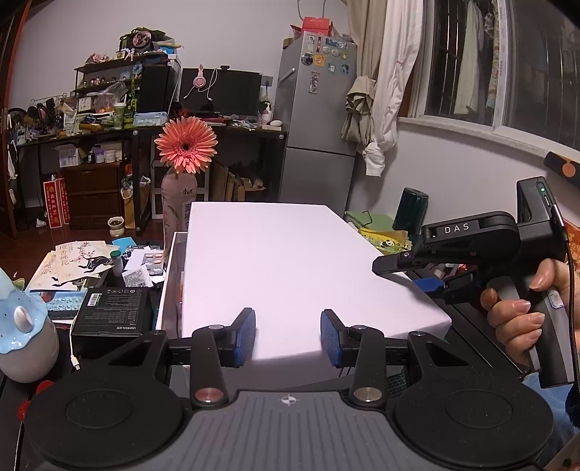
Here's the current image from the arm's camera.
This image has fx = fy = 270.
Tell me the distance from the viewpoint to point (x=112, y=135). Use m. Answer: 1.46
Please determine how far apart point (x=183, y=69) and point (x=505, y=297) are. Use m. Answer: 2.18
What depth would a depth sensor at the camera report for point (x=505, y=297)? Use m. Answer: 0.17
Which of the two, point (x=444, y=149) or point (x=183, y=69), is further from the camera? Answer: point (x=183, y=69)
